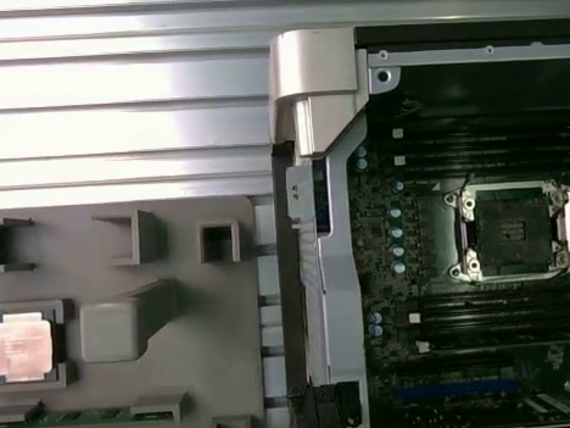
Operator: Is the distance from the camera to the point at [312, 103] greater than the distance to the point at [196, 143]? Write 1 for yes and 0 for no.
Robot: 0
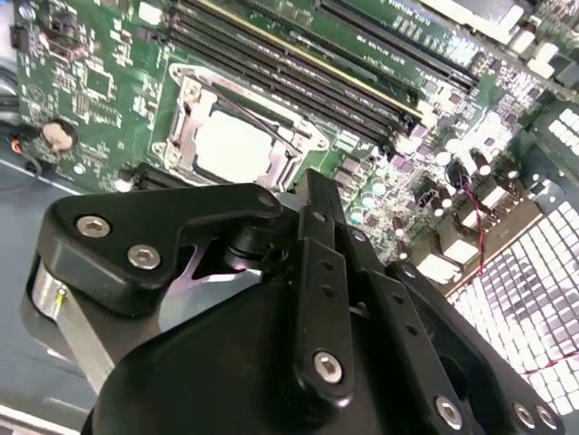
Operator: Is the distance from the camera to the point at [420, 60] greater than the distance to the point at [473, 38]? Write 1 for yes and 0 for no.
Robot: 1
